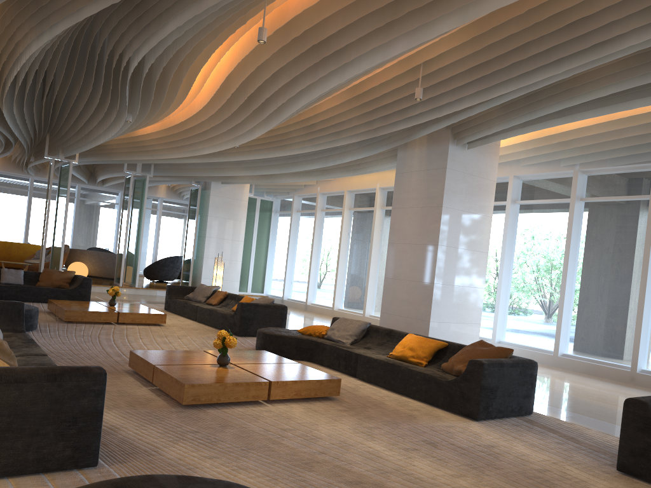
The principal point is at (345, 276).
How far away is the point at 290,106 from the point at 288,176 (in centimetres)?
641

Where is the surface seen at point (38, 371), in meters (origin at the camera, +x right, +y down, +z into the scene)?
(-1.65, 0.51, 3.04)

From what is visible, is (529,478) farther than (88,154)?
No

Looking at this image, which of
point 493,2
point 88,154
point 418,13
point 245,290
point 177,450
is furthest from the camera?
point 245,290

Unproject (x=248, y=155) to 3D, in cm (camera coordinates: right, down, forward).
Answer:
(-212, -266, 1237)

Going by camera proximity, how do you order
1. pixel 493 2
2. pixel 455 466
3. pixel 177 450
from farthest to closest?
1. pixel 493 2
2. pixel 455 466
3. pixel 177 450

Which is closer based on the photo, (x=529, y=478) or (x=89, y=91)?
(x=529, y=478)

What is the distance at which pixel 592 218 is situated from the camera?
32.3 ft

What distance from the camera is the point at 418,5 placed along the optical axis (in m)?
4.95

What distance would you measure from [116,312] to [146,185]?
7668 mm

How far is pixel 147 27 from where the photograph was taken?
613 cm

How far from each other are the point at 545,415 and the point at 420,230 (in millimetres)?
4263

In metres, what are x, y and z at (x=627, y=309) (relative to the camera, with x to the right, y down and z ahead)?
(4.63, 0.54, 9.23)

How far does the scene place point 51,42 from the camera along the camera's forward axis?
6856mm

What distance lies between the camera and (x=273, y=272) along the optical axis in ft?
61.7

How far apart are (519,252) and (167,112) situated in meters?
7.39

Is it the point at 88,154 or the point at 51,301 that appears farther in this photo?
the point at 88,154

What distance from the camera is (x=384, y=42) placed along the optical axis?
5576 mm

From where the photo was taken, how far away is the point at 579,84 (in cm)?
636

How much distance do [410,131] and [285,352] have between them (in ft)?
13.4

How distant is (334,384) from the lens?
5540mm

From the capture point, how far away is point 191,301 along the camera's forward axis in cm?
1191

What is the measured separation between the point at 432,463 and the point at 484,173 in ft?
21.9
